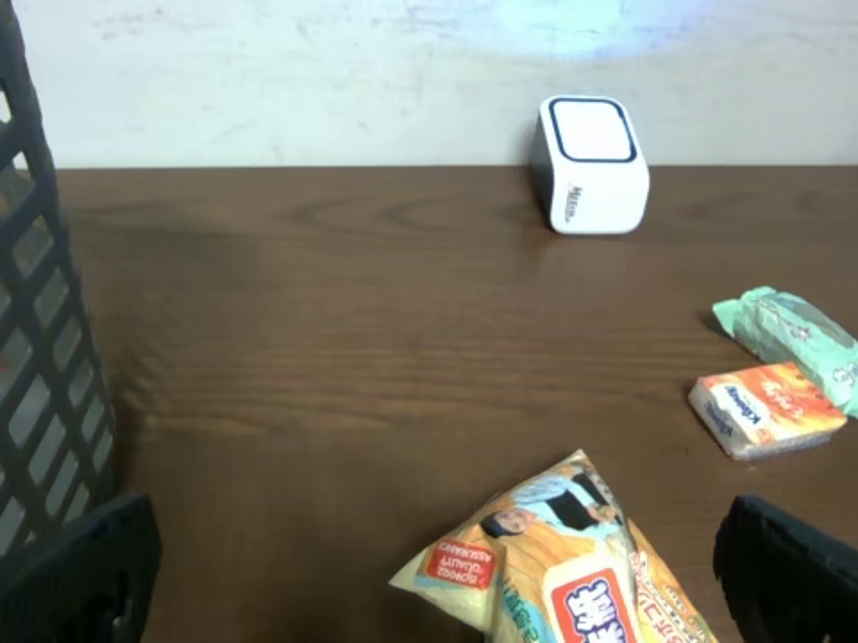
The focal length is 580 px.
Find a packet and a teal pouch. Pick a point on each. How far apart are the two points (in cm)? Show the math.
Packet: at (765, 411), depth ≈ 35.1 cm
Teal pouch: at (771, 320), depth ≈ 41.1 cm
Gap in the image plane ≈ 6.7 cm
Depth gap = 41.1 - 35.1 = 6.0 cm
Total distance = √(gap in the image plane² + depth gap²) = √(6.7² + 6.0²) = 9.0 cm
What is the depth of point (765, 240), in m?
0.544
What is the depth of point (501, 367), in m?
0.397
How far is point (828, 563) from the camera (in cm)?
7.1
